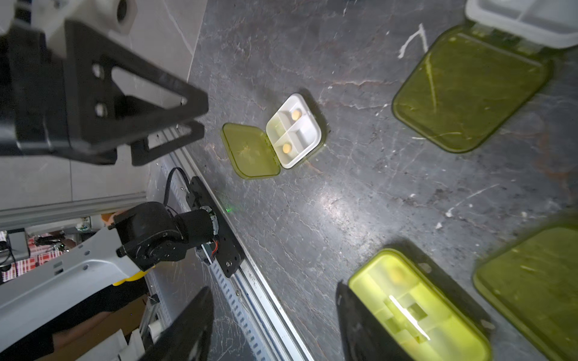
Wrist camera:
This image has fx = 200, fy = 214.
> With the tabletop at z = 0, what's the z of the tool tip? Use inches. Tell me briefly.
I'd estimate 6.0 inches.
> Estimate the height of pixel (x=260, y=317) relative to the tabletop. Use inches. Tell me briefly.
It's 0.0 inches up.
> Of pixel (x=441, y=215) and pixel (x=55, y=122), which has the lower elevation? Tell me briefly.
It's pixel (x=441, y=215).
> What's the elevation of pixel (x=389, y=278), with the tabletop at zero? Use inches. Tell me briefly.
It's 0.7 inches up.
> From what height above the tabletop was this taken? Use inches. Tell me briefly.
The camera is at 8.7 inches.
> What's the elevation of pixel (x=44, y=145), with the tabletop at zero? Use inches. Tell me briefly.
It's 8.6 inches up.
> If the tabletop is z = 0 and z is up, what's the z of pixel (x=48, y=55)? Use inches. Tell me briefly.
It's 8.3 inches up.
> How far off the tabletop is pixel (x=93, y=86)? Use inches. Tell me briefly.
It's 7.7 inches up.
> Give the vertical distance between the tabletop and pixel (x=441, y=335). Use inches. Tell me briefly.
It's 0.6 inches up.
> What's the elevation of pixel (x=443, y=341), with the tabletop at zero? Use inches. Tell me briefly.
Its height is 0.7 inches.
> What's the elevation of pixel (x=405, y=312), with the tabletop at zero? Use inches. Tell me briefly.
Its height is 0.7 inches.
